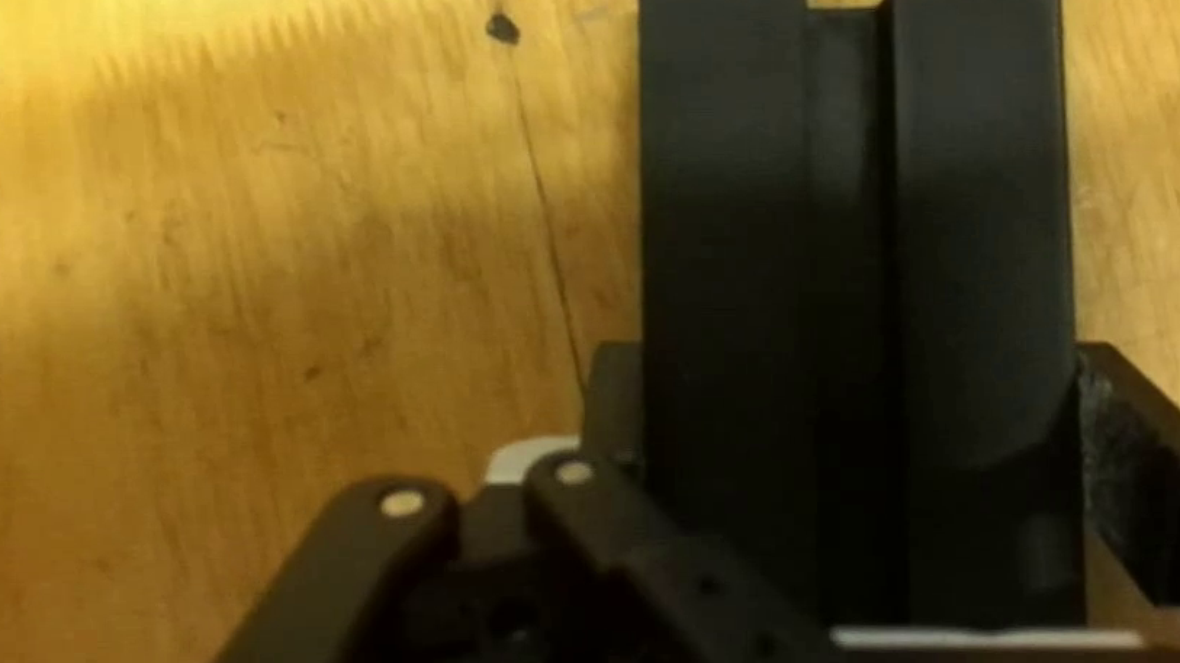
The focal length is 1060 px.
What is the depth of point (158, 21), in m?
0.184
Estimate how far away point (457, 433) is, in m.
0.175
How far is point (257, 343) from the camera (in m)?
0.179
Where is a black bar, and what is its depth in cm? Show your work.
Pixel: (980, 121)
Endpoints: (898, 306), (1071, 299)
Size in the image = sqrt((1071 - 898)^2 + (306 - 299)^2) = 173 px
Actual size: about 2.4 cm
Distance = focal length * actual size / size in the image = 1060 * 2.4 / 173 = 14.7 cm
